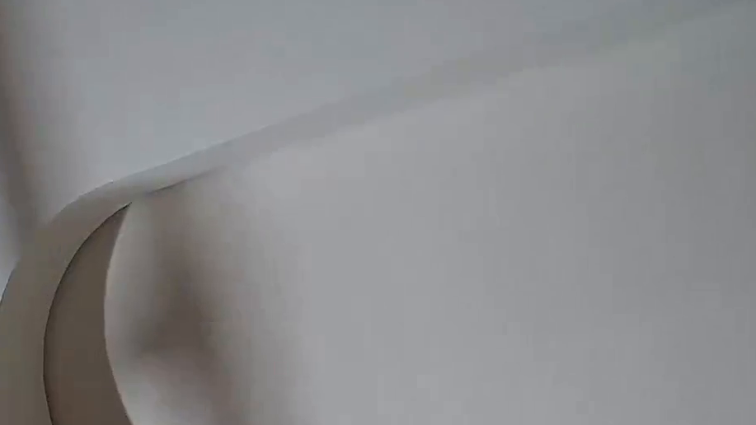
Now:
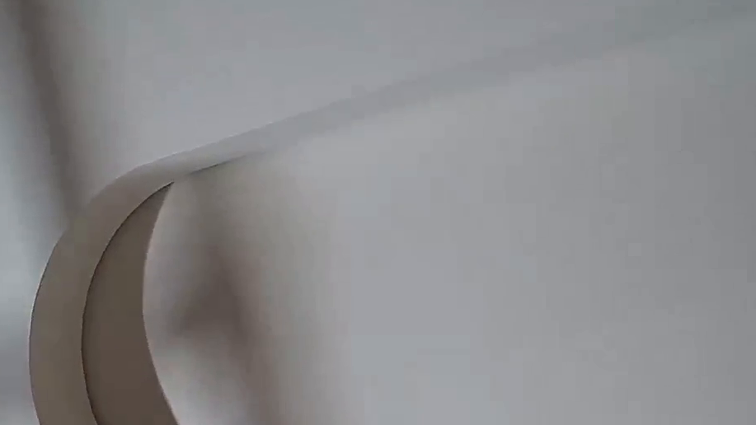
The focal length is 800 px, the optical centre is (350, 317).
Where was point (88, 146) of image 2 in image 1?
[43, 169]
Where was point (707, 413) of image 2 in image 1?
[676, 415]
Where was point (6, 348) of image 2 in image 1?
out of view
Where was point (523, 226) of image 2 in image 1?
[485, 235]
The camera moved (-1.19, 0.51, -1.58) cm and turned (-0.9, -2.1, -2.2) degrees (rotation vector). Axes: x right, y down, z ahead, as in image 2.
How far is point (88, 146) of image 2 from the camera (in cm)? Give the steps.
Same point in image 1: (43, 169)
Lens distortion: small
Without the rotation = (43, 169) rotated by (0.9, 2.1, 2.2) degrees = (81, 147)
Disparity in x = 81 − 88 = -7 px, too small to triangulate
Depth ≈ 145.8 cm
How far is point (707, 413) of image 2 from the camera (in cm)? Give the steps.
Same point in image 1: (676, 415)
Lens distortion: too large to triangulate
Depth ≈ 137.7 cm
